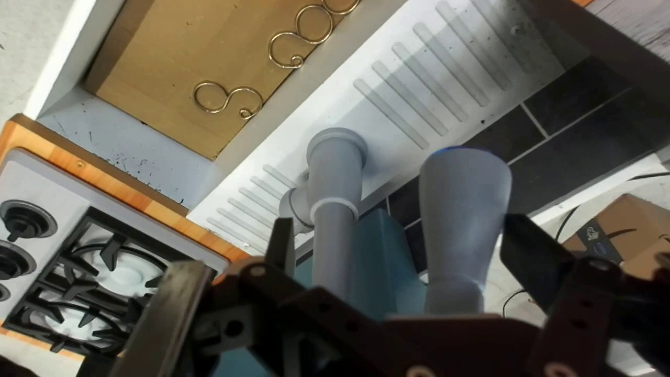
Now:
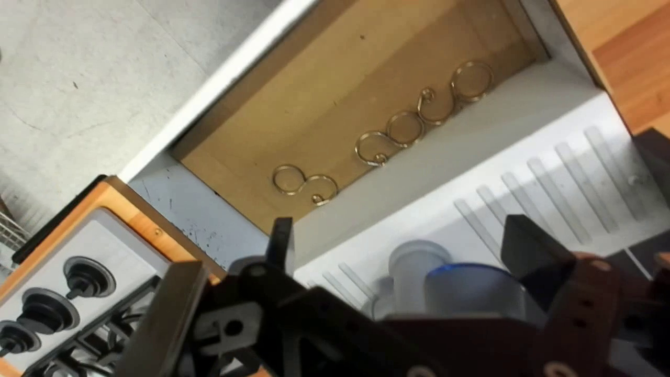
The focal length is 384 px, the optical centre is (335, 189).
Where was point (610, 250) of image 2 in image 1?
[508, 108]
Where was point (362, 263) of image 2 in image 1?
[284, 161]
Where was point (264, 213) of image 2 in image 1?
[197, 137]
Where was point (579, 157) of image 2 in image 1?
[461, 14]
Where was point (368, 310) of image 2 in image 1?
[287, 200]
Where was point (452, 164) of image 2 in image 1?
[350, 45]
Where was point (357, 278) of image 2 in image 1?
[282, 177]
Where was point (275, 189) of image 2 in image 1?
[200, 109]
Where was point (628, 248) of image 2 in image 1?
[524, 103]
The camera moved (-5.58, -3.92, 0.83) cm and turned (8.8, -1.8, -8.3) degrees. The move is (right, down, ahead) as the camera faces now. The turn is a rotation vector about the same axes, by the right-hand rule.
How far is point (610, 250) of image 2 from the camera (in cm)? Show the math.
Match in image 1: (508, 108)
Lens distortion: small
With the camera's turn undone = (508, 108) rotated by (-8.8, 1.8, 8.3) degrees = (526, 194)
Disparity in x = 526 − 610 = -84 px
Pixels from centre = 526 − 335 = 191 px
Depth = (focal length × move right − pixels from centre × move ahead) / disparity = (384 × (-5.58) − 191 × 0.83) / (-84) = (-2142.72 − 158.53) / (-84) = -2301.25 / (-84) = 27.4 cm
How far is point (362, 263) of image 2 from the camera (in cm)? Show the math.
Match in image 1: (284, 161)
Lens distortion: small
With the camera's turn undone = (284, 161) rotated by (-8.8, 1.8, 8.3) degrees = (297, 214)
Disparity in x = 297 − 362 = -65 px
Pixels from centre = 297 − 335 = -38 px
Depth = (focal length × move right − pixels from centre × move ahead) / disparity = (384 × (-5.58) − (-38) × 0.83) / (-65) = (-2142.72 − (-31.54)) / (-65) = -2111.18 / (-65) = 32.5 cm
